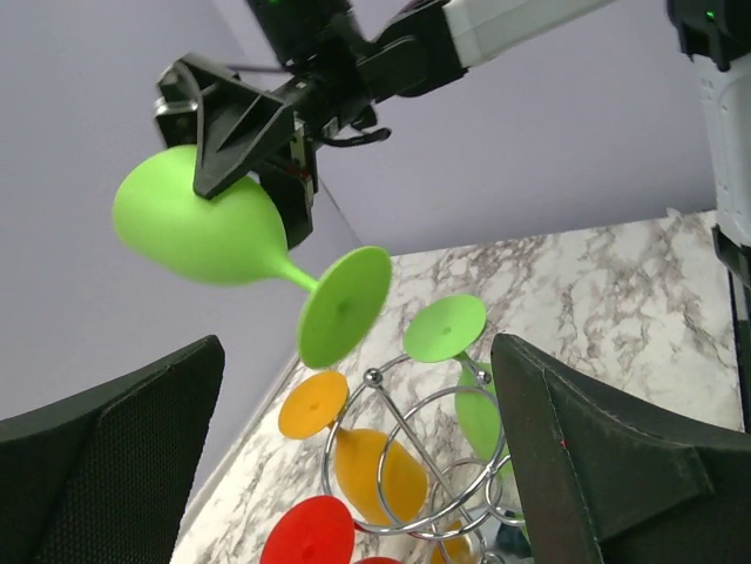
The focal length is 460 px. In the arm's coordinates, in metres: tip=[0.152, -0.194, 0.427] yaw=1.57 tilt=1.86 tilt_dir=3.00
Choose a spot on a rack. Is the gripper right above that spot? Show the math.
Rack: at (411, 470)
Where the gripper would land: below the image
Error right in the image ~ -0.103 m
Error up in the image ~ 0.188 m
Image right, in the arm's axes = (cos(yaw), sin(yaw)) = (cos(1.57), sin(1.57)) = (0.001, 1.000)
Image up, in the arm's axes = (-sin(yaw), cos(yaw)) = (-1.000, 0.001)
Move = error right * image right + error up * image up = -0.103 * (0.001, 1.000) + 0.188 * (-1.000, 0.001) = (-0.188, -0.103) m
Goal = tip + move = (0.152, -0.194) + (-0.188, -0.103) = (-0.036, -0.297) m
Distance to move = sqrt((-0.188)**2 + (-0.103)**2) = 0.214 m
Lined up (within 0.02 m)? 0.214 >= 0.02, so no
